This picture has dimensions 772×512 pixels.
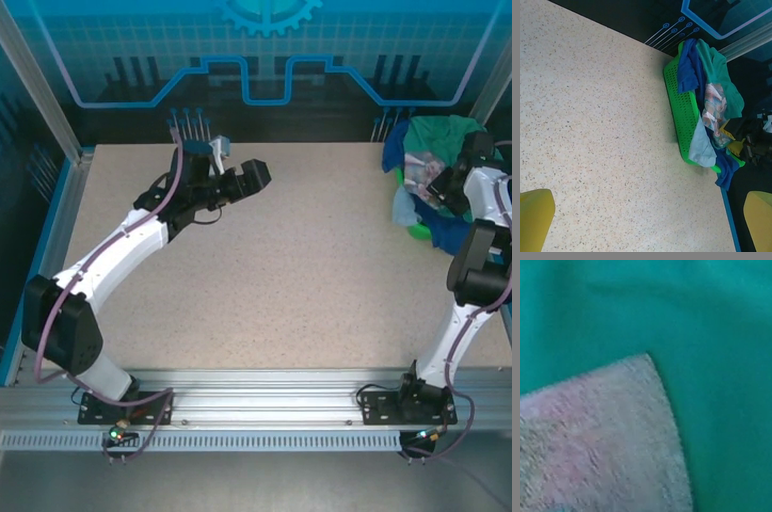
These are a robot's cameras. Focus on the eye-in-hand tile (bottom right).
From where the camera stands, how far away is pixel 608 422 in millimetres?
86

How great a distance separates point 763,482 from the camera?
0.294 feet

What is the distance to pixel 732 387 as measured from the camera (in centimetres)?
8.9

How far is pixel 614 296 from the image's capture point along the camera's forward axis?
8.7 centimetres

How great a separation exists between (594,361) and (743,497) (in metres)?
0.035

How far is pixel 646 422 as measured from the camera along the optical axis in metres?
0.086

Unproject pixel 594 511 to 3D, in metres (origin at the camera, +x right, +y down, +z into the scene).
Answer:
(-0.009, 0.021, 0.086)

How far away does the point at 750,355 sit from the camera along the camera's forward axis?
8.8cm

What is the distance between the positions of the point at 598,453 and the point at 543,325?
2.4 centimetres

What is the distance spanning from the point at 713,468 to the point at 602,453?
0.019 meters

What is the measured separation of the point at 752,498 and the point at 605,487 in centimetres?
2.5

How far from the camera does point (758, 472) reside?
8.9cm

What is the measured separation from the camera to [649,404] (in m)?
0.087

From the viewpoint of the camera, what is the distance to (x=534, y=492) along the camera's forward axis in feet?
0.280

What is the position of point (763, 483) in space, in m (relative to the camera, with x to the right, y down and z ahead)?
(0.020, 0.017, 0.090)

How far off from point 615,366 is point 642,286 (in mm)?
15

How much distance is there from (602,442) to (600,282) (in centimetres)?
2.8

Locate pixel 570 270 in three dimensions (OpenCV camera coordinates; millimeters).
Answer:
(-13, -20, 86)
